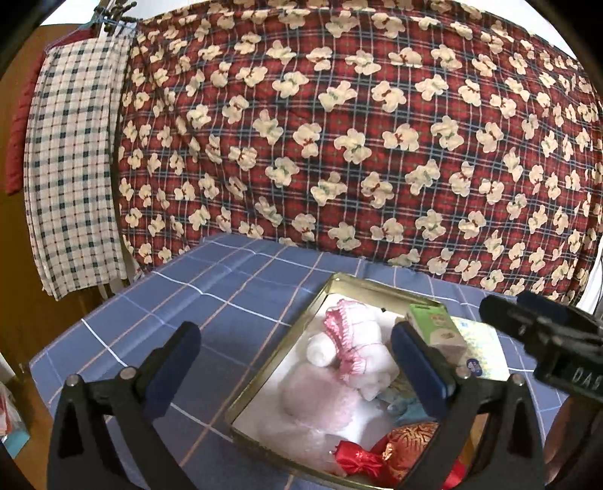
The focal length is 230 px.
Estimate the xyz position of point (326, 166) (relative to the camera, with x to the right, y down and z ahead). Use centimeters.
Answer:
(6.7, -19.0, 45.0)

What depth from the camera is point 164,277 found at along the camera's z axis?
384mm

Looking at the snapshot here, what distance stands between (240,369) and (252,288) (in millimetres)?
172

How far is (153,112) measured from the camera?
53.9cm

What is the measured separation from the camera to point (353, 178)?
44.7 centimetres

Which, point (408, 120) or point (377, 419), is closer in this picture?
point (377, 419)

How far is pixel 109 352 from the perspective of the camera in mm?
208

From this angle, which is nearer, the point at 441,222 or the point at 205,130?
the point at 441,222

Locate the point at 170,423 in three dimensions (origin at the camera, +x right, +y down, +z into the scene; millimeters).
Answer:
(-123, 164, 159)

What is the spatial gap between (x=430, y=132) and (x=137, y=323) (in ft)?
2.022

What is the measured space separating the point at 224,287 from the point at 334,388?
26.4 cm

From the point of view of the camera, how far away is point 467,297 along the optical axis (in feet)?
1.350

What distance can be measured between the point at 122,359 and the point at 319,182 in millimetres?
478

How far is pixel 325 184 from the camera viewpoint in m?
0.474

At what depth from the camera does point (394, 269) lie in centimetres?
49.9

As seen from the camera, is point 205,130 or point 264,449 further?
point 205,130

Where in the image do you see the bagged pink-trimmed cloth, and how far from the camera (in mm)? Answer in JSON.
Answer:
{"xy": [349, 345], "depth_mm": 205}

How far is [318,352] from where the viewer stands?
217 millimetres
